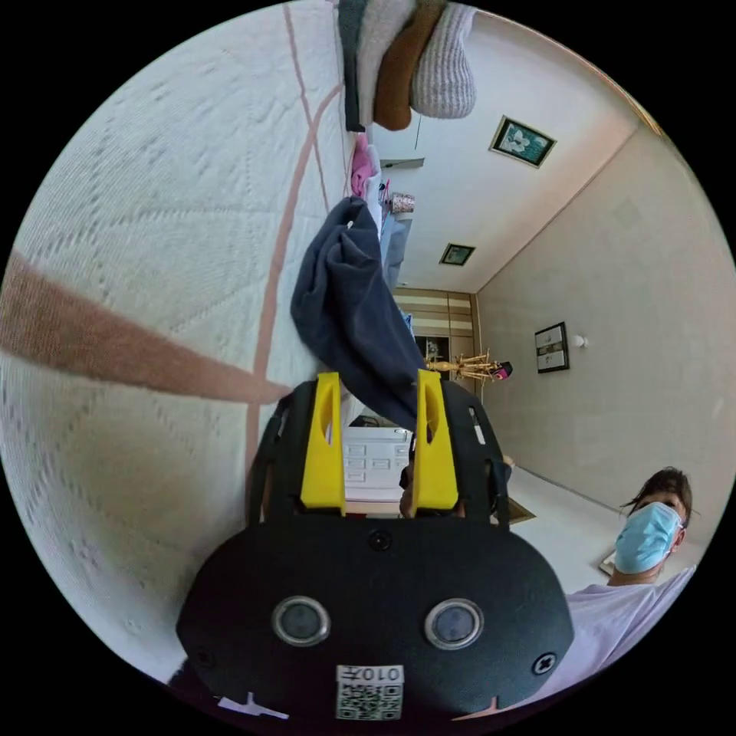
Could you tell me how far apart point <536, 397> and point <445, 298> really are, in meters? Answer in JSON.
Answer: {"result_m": 3.43}
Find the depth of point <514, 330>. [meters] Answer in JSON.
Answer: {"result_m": 3.75}
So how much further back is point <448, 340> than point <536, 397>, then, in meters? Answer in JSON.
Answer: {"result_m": 2.16}
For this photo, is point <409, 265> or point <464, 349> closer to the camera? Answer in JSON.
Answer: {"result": "point <409, 265>"}
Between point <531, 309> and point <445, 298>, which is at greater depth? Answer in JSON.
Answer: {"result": "point <445, 298>"}
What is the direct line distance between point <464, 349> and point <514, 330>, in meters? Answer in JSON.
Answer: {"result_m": 1.63}
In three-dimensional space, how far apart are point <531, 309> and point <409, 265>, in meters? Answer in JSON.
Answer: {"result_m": 2.69}
